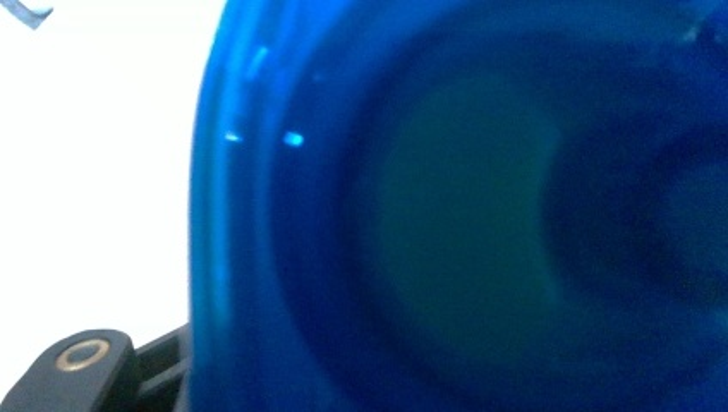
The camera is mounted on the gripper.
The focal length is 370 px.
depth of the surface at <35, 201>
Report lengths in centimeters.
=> 23.5
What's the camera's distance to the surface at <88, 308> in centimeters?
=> 22.1
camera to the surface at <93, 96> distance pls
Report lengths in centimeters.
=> 24.2
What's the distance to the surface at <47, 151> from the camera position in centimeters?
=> 24.0
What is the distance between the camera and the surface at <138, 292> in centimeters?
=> 21.9
